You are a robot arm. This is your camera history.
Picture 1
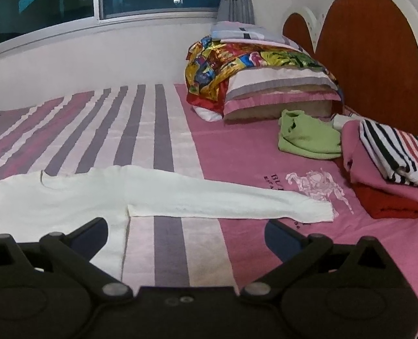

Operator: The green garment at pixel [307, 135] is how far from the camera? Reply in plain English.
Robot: Relative to the camera, the green garment at pixel [307, 135] sits at a depth of 63.2 centimetres.
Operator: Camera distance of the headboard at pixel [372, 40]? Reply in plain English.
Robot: The z-distance from the camera to the headboard at pixel [372, 40] is 66.8 centimetres.
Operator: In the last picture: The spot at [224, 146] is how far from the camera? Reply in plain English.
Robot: The distance between the camera and the spot at [224, 146] comes out to 67.6 centimetres.
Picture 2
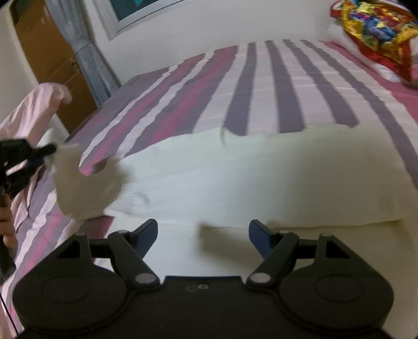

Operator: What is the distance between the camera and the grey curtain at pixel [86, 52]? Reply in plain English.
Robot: The distance between the lens and the grey curtain at pixel [86, 52] is 98.5 centimetres.
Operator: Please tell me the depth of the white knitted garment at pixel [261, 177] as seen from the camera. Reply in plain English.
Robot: The camera is separated from the white knitted garment at pixel [261, 177] by 24.1 centimetres.
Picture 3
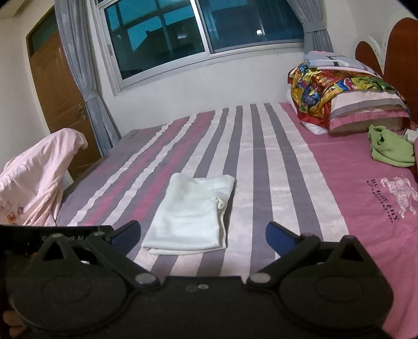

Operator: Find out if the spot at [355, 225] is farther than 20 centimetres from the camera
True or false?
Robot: True
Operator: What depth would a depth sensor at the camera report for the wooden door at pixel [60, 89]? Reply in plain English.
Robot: From where the picture was taken, the wooden door at pixel [60, 89] is about 150.3 centimetres away.
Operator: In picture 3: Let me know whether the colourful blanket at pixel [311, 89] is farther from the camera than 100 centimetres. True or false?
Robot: False
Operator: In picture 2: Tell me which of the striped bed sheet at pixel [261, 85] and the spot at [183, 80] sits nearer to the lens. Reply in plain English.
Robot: Out of the striped bed sheet at pixel [261, 85] and the spot at [183, 80], closest to the camera is the striped bed sheet at pixel [261, 85].
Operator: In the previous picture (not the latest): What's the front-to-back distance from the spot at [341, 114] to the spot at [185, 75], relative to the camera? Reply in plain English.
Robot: From the camera, the spot at [185, 75] is more distant than the spot at [341, 114] by 48.7 centimetres.
